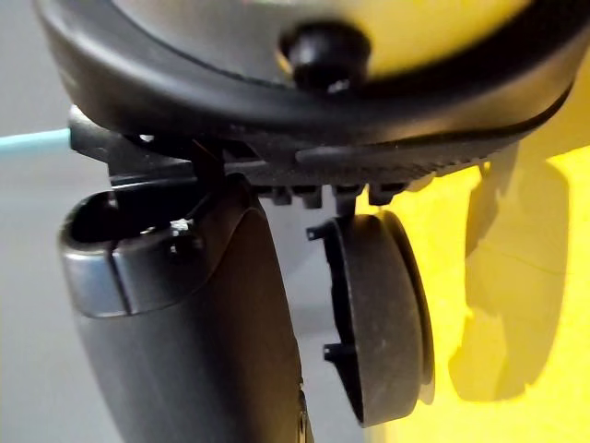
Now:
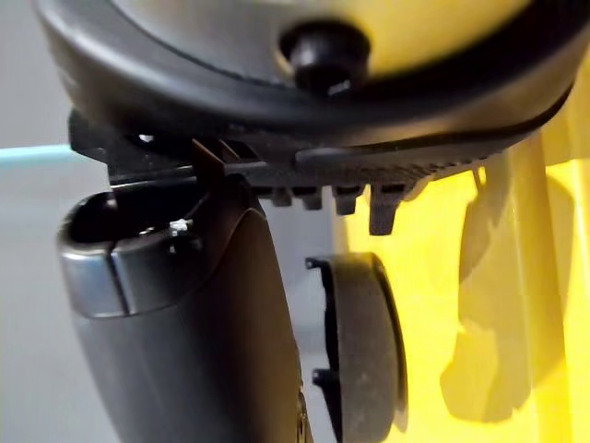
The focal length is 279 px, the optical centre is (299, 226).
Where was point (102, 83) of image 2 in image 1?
on the gripper
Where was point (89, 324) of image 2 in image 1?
on the gripper
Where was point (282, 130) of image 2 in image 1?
on the gripper
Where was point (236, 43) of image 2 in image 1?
moved
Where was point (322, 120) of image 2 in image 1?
on the gripper
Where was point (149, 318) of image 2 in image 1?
on the gripper
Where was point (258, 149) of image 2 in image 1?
on the gripper
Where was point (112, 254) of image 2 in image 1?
on the gripper
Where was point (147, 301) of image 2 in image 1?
on the gripper
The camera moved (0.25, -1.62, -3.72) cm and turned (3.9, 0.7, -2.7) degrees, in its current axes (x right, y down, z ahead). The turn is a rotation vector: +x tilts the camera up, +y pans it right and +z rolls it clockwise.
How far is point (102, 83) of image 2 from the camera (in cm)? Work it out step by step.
Same point in image 1: it moves with the camera, so can't triangulate
Estimated depth ~ 5.3 cm
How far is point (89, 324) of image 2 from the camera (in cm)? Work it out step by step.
Same point in image 1: it moves with the camera, so can't triangulate
Estimated depth ~ 5.0 cm
